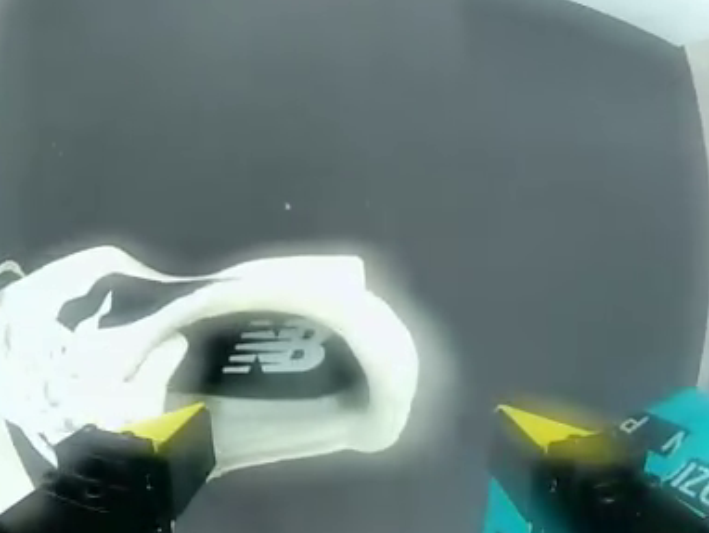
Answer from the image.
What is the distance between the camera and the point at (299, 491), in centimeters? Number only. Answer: 25.1
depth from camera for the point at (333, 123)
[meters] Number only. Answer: 0.228
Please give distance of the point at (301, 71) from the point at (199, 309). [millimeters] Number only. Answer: 161
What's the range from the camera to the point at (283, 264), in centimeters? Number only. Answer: 23.3
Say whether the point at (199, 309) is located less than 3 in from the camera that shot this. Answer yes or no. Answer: No
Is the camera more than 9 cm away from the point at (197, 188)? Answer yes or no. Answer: Yes
